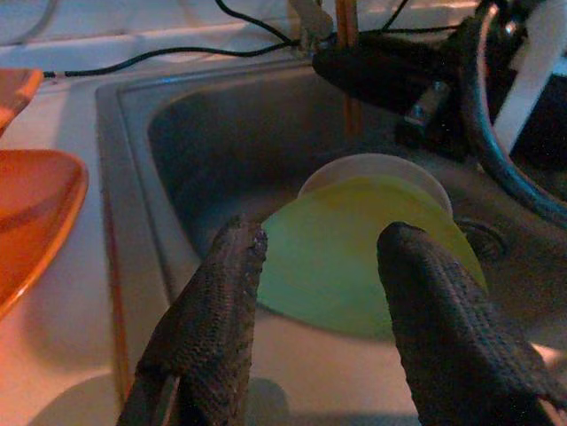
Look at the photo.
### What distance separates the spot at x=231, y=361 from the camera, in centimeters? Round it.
6 centimeters

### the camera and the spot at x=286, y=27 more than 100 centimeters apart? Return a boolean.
false

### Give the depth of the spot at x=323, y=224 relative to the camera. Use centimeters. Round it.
36 centimeters

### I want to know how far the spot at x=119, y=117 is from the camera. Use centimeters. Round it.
30 centimeters

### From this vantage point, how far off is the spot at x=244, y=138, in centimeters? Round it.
42 centimeters

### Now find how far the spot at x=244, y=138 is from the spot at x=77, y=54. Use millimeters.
202 millimeters

